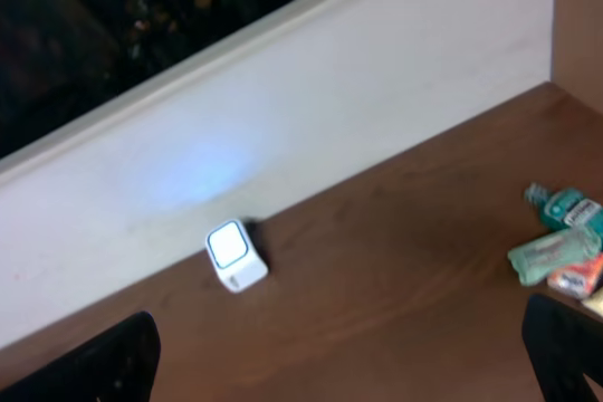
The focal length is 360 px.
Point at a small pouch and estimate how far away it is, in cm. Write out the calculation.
Pixel: (551, 259)
Edge pixels: (515, 270), (595, 234)
Size in the image = √((595 - 515)² + (270 - 234)²) = 88 px
Physical size ≈ 12.6 cm
Depth = focal length × physical size / size in the image = 360 × 12.6 / 88 = 51.5 cm
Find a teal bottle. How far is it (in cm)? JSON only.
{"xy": [584, 218], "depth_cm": 55.6}
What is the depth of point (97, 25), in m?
1.111
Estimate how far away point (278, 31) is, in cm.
58.6
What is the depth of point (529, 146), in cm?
72.3
